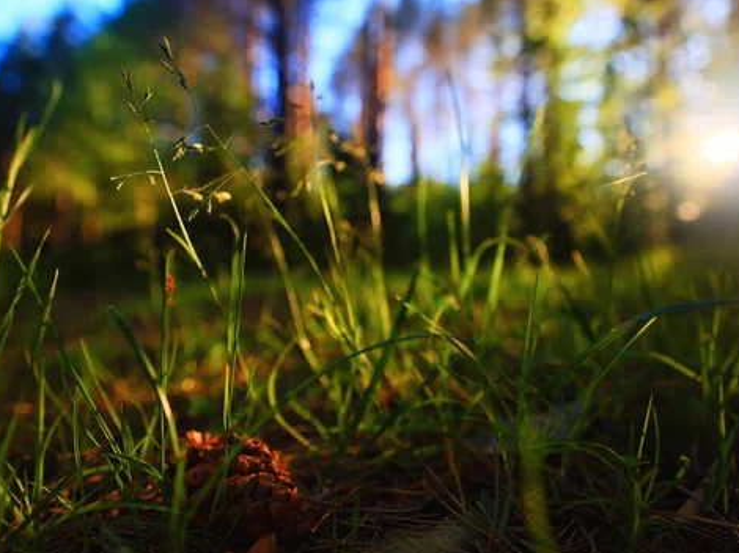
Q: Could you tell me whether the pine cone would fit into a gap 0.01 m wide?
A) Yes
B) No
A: B
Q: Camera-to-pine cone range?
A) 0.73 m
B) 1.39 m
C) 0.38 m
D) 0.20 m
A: D
